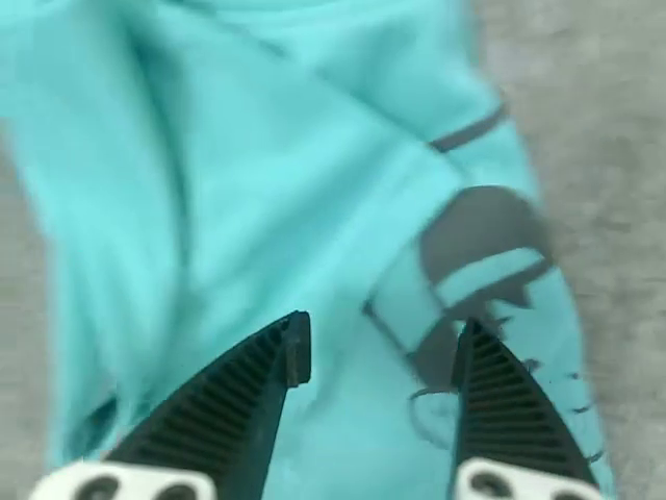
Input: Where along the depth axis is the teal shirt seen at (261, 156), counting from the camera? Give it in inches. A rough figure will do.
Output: 5 in
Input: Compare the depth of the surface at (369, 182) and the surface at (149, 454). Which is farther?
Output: the surface at (369, 182)
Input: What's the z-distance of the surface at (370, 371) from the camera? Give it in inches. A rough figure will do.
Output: 6 in
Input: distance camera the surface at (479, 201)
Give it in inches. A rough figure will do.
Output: 5 in
